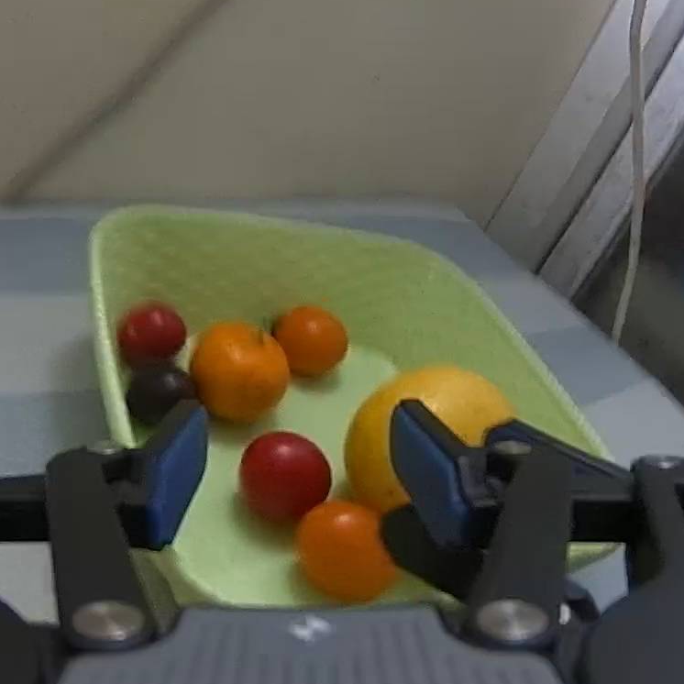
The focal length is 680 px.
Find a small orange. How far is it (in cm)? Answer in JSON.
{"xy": [238, 365], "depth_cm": 23.5}
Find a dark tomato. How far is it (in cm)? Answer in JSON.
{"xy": [284, 473], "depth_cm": 20.5}
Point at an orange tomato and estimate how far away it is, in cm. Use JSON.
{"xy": [346, 559], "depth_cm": 17.8}
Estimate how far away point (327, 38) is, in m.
0.37
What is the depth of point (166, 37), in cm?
31.6
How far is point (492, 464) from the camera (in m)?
0.11
